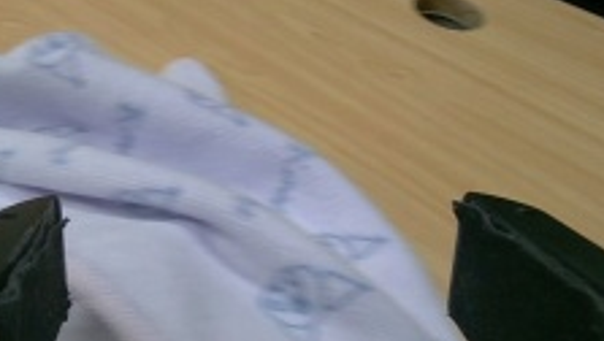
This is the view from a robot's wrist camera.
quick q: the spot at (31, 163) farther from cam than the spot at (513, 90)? No
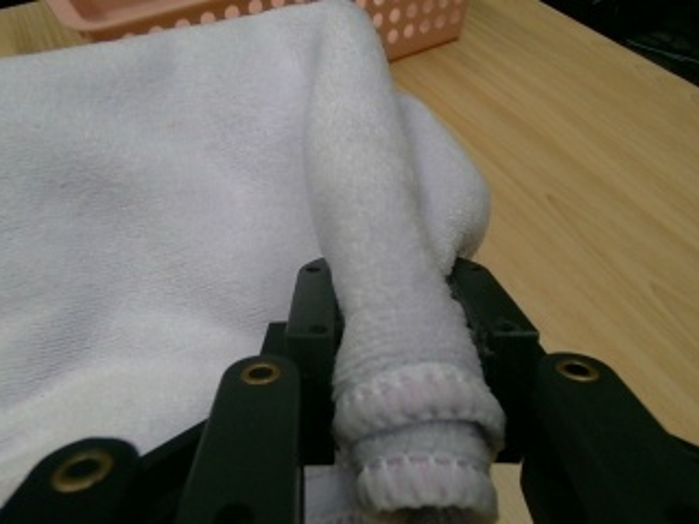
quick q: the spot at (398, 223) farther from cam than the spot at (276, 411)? Yes
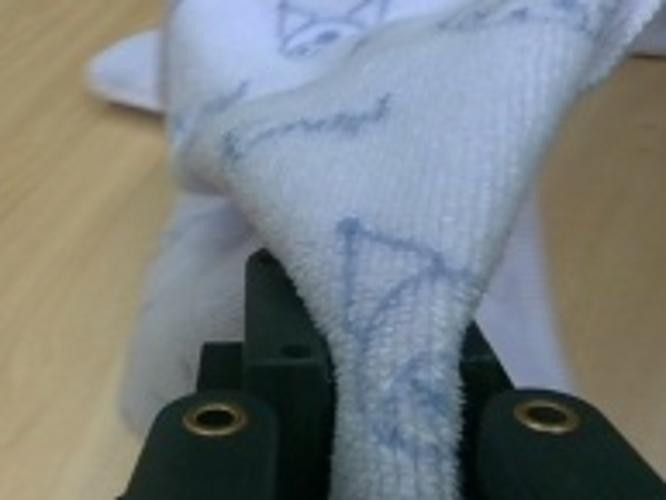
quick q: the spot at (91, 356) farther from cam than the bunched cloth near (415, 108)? Yes
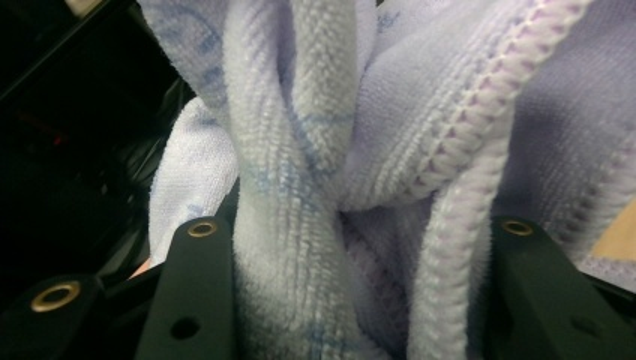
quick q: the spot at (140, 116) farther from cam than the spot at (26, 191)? Yes
